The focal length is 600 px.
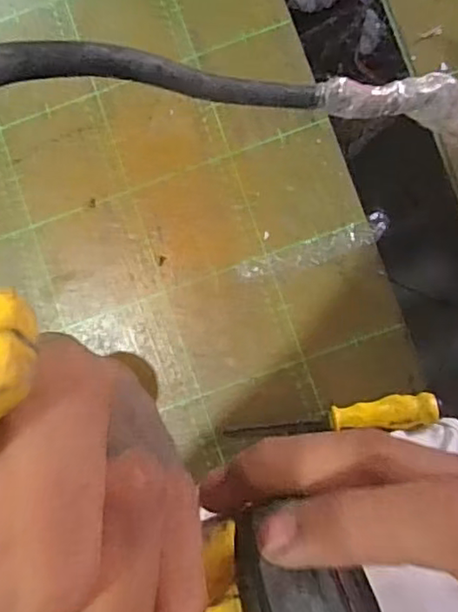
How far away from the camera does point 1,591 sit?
3.62 inches

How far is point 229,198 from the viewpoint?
567mm

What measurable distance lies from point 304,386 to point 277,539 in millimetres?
411

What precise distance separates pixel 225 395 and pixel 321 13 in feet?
2.987

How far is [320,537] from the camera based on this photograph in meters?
0.154

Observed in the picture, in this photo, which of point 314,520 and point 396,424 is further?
point 396,424

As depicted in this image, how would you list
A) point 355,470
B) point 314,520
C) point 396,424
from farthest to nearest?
point 396,424, point 355,470, point 314,520

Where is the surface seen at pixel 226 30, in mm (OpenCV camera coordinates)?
(-3, -268, 566)

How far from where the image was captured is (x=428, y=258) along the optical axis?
4.421ft

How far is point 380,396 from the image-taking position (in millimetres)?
561

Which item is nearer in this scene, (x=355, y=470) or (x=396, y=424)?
(x=355, y=470)

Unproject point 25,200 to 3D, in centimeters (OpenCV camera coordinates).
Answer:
(-19.7, -10.3, 58.3)

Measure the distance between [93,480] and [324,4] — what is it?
49.91 inches

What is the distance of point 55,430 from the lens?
9.7 cm

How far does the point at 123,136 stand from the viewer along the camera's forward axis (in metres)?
0.574

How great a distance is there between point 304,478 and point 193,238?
0.414 m

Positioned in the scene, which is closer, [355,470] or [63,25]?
[355,470]

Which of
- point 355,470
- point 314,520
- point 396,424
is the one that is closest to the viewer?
point 314,520

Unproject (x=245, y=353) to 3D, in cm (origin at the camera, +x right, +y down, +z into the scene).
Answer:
(1.6, 4.4, 57.3)

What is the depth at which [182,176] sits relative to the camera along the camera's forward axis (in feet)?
1.872

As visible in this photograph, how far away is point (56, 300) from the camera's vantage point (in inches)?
22.91

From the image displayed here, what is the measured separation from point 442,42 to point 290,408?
371 millimetres

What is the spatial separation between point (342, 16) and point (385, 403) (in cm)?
88.0
